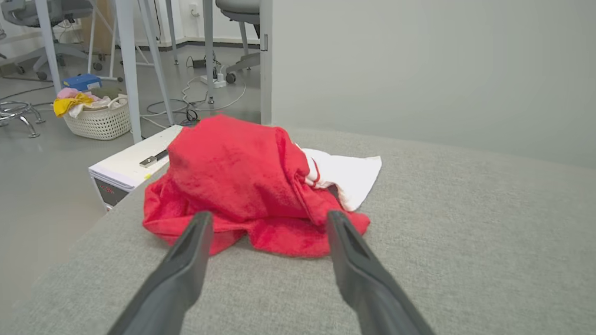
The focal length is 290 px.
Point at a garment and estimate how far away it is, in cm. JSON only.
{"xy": [239, 175], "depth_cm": 23.5}
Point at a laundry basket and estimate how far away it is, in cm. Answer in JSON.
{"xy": [102, 117], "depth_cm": 118.6}
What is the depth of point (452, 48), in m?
0.526
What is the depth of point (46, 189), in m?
1.037
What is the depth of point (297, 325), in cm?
20.1
